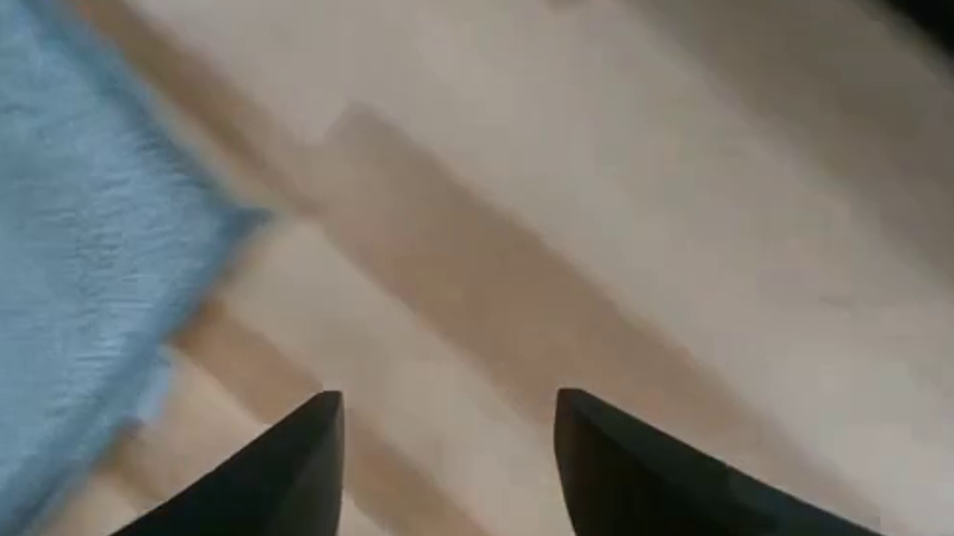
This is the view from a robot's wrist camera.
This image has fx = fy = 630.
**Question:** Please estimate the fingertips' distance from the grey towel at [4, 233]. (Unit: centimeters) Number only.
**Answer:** 12.0

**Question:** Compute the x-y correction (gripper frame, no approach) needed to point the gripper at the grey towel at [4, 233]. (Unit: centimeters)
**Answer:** left by 10.5, up by 2.0

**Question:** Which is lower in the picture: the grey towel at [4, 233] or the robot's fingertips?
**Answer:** the robot's fingertips

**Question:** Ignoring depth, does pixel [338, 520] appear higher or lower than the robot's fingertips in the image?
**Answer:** lower

